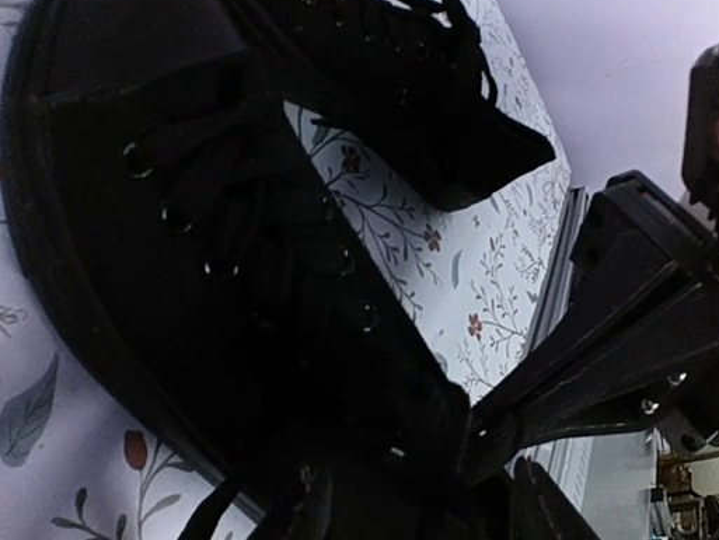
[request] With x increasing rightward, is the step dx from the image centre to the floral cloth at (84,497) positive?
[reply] no
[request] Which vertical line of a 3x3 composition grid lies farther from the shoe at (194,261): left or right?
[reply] right
